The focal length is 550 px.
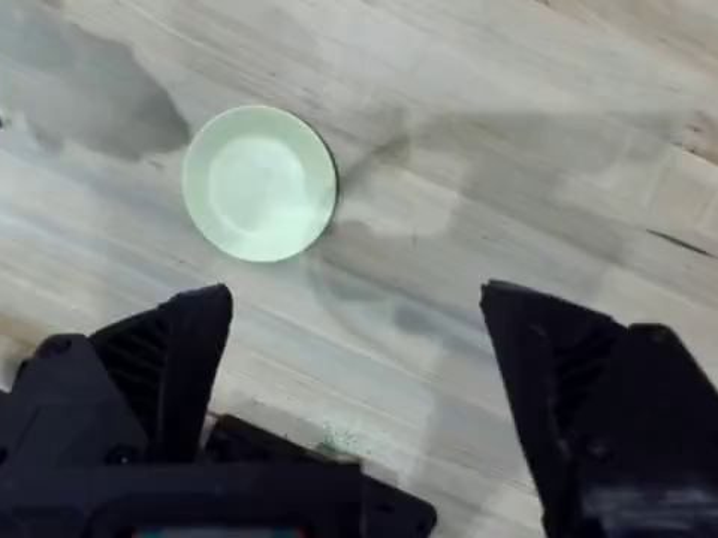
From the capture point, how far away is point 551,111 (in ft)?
1.250

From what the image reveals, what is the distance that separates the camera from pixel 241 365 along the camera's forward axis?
17.53 inches

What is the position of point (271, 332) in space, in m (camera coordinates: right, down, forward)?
(-0.070, 0.051, 0.436)

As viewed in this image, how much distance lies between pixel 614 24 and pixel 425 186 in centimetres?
16.3

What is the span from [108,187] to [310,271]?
168 millimetres

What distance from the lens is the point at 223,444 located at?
1.477 ft

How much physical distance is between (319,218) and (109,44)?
0.198 metres

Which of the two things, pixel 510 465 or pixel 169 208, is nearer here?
pixel 169 208

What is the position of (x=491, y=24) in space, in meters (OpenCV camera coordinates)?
(0.090, -0.167, 0.371)

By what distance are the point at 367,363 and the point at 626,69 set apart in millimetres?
282

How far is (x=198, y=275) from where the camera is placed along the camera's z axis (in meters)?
0.430

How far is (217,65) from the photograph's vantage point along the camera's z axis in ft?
1.281

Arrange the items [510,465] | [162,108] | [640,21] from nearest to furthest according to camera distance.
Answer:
[640,21], [162,108], [510,465]

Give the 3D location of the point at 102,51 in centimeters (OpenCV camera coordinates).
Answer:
(-18.7, -15.9, 39.4)

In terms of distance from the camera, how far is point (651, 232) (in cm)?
39.5

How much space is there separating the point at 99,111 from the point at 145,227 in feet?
0.303

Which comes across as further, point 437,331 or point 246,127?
point 437,331

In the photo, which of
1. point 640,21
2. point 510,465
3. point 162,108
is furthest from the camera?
point 510,465

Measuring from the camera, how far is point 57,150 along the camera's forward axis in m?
0.414

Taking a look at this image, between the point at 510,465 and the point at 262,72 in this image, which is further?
the point at 510,465

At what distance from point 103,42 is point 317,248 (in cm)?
21.6

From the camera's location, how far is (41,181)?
1.382 feet

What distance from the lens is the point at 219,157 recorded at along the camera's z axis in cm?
40.1
